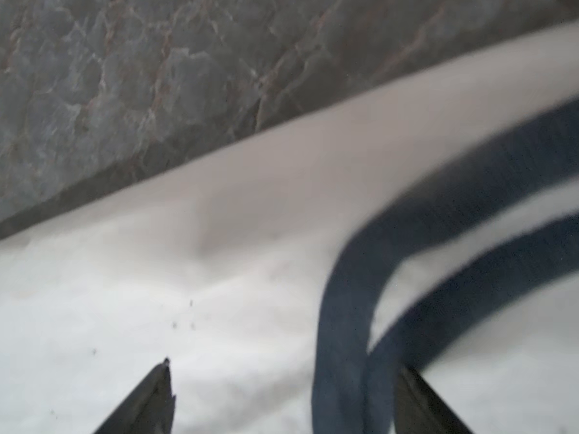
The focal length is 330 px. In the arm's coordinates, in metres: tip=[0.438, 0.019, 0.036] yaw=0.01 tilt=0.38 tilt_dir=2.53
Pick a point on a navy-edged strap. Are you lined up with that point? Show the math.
Navy-edged strap: at (574, 138)
Going straight down, the gripper lands at: (301, 331)
Error right in the picture ≈ 0.068 m
Error up in the picture ≈ 0.064 m
Picture right, in the arm's axes = (cos(yaw), sin(yaw)) = (cos(0.01), sin(0.01)) = (1.000, 0.010)
Picture up, in the arm's axes = (-sin(yaw), cos(yaw)) = (-0.010, 1.000)
Move = error right × picture right + error up × picture up = 0.068 × (1.000, 0.010) + 0.064 × (-0.010, 1.000) = (0.067, 0.065) m
New position = tip + move = (0.438, 0.019) + (0.067, 0.065) = (0.505, 0.084) m
Length of the move = √(0.067² + 0.065²) = 0.093 m
Lined up (within 0.02 m)? 0.093 ≥ 0.02, so no
